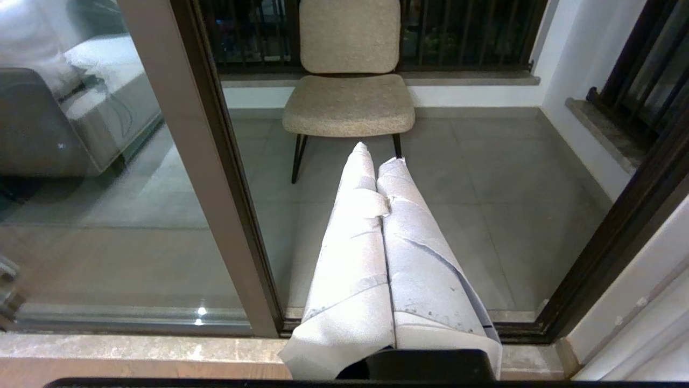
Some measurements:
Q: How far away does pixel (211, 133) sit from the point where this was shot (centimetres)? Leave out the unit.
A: 65.3
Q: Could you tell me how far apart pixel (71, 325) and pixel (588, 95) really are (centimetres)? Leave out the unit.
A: 249.4
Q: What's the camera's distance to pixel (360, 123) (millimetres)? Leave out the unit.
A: 1598
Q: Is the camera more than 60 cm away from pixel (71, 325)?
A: Yes
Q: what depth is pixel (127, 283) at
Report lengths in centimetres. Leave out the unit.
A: 104.9
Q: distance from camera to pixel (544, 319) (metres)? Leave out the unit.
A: 1.149
